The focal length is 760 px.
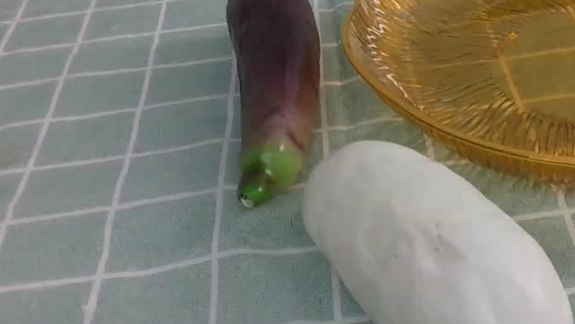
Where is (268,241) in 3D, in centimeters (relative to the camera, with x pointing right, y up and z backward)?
(-0.8, -3.2, -31.1)

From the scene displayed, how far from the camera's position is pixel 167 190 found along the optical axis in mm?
348

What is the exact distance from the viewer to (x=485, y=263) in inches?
8.57

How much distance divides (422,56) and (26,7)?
0.867 feet

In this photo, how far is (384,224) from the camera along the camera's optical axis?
0.241m

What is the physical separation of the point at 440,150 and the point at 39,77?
0.768ft

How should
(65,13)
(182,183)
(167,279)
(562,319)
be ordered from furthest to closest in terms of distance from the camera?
(65,13) → (182,183) → (167,279) → (562,319)

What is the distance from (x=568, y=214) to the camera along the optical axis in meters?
0.292

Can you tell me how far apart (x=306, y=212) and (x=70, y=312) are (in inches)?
3.92

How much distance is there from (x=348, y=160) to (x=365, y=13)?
0.136m

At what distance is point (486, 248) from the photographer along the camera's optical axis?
22.2 centimetres

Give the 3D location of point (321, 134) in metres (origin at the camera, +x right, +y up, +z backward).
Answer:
(0.016, 0.013, -0.362)

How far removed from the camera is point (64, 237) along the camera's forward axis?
0.335 m

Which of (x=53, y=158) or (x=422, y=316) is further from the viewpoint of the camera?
(x=53, y=158)

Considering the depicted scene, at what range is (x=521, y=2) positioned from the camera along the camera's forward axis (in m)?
0.416

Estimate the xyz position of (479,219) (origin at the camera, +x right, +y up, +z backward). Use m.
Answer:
(0.060, -0.018, -0.232)

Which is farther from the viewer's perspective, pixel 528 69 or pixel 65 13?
pixel 65 13

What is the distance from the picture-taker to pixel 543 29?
1.299 feet

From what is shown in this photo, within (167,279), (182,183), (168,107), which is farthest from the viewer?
(168,107)

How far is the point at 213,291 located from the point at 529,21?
0.232 metres

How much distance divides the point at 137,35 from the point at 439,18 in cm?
17.7

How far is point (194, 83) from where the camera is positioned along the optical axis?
1.362ft

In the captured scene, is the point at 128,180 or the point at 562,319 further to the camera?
the point at 128,180
